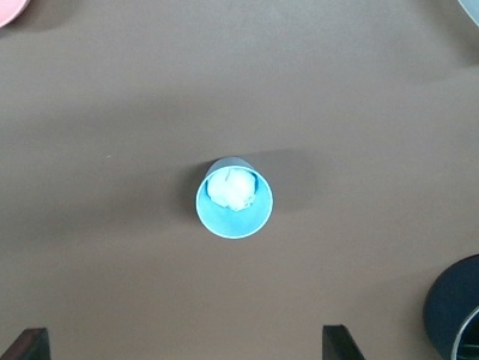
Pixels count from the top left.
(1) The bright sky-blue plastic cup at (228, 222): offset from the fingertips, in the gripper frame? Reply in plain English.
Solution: Measured from the fingertips in the gripper frame, the bright sky-blue plastic cup at (228, 222) lies 25 mm to the right, 45 mm down and 345 mm forward.
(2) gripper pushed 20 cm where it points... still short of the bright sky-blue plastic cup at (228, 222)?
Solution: Yes
